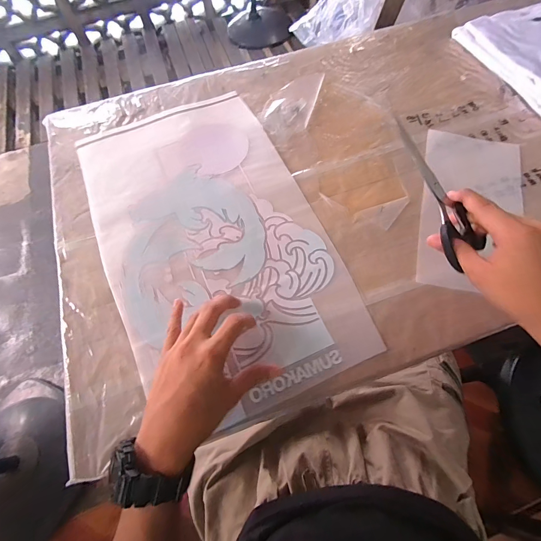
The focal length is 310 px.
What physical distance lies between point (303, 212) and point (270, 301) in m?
0.133

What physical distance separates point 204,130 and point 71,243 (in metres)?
0.254

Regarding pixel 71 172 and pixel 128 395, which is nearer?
pixel 128 395

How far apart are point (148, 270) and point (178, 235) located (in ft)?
0.197

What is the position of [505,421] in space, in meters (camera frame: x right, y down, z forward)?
(0.520, 0.333, 0.680)

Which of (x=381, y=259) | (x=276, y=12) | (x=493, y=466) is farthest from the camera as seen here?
(x=276, y=12)

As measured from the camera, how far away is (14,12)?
5.762 ft

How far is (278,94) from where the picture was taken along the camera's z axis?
1.651ft

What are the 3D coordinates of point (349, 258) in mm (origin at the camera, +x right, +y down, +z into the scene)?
(99, -15, 387)

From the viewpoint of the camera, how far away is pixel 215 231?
16.16 inches

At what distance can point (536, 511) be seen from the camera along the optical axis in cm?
75.8

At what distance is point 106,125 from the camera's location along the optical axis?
1.645 feet

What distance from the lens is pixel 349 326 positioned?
349 millimetres

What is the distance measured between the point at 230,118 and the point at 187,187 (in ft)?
0.474

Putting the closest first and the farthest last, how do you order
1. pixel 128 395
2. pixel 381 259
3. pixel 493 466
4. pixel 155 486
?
pixel 155 486, pixel 128 395, pixel 381 259, pixel 493 466

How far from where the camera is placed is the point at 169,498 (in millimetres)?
249

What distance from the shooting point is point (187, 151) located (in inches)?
18.22

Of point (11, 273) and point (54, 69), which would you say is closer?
point (11, 273)

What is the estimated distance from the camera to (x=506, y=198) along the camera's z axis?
406 millimetres

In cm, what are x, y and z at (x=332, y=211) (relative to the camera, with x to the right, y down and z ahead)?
(8.4, -8.0, 41.6)

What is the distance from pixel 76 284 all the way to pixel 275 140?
343 millimetres

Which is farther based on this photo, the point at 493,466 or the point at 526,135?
the point at 493,466

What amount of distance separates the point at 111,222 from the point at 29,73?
2.258 meters
